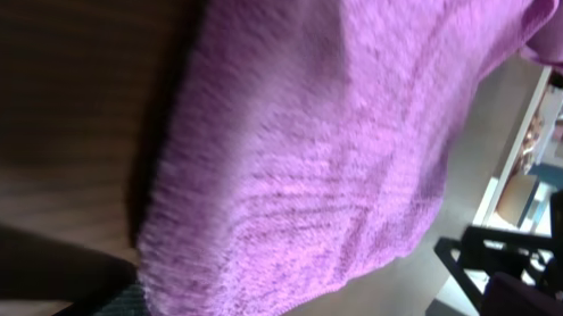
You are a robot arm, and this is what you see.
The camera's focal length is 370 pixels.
1. Hey, is the cloth at pixel [325, 127] within 5 centimetres of your fingertips right now?
no
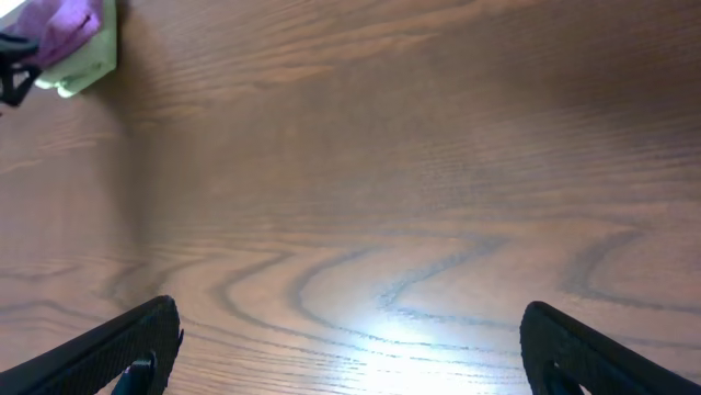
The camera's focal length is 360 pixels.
2. Hey, is the soft pale glare at pixel [408, 327] within 50 centimetres of your fingertips right now?
yes
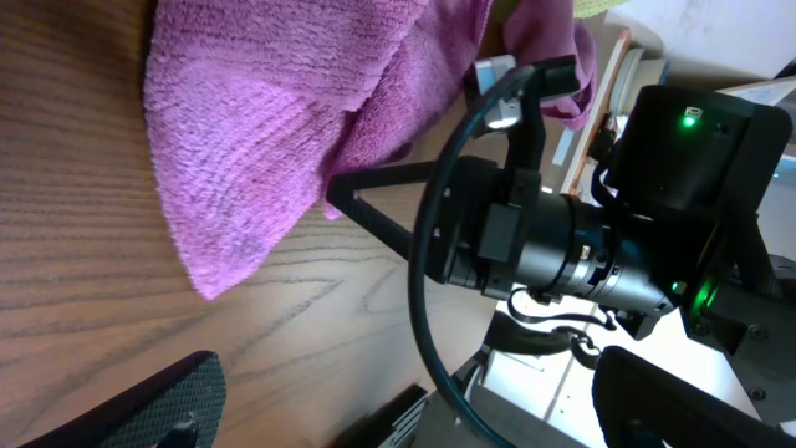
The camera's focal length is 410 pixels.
3. Hey, is the cloth at pixel [275, 137] within 21 centimetres of your fingertips right now?
yes
